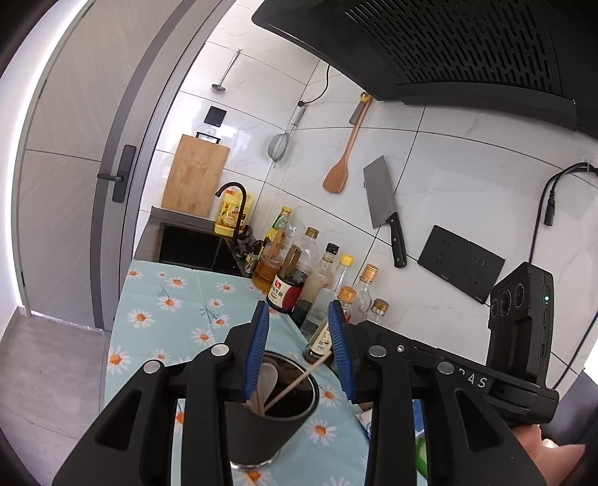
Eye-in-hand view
Q1. In the actual world, the dark sink seen at [194, 247] is how far from the cleaver seen at [381, 202]? Roughly is fine. Reply in plain English.
A1. The straight-line distance between the dark sink seen at [194, 247] and the cleaver seen at [381, 202] is 0.88 m.

Q2. At what distance from the camera does the white spoon seen at [268, 376] appear? Roughly is fine. Reply in plain English.
A2. Looking through the camera, the white spoon seen at [268, 376] is about 0.26 m away.

Q3. Given point [241, 211] and the daisy tablecloth seen at [165, 318], return the one closer to the camera. Reply in plain English.
A3. Point [241, 211] and the daisy tablecloth seen at [165, 318] differ in depth, and the closer of them is the daisy tablecloth seen at [165, 318].

Q4. Would you say the cleaver seen at [381, 202] or the black utensil holder seen at [262, 423] is farther from the camera? Reply in plain English.
A4. As for the cleaver seen at [381, 202] and the black utensil holder seen at [262, 423], the farther away is the cleaver.

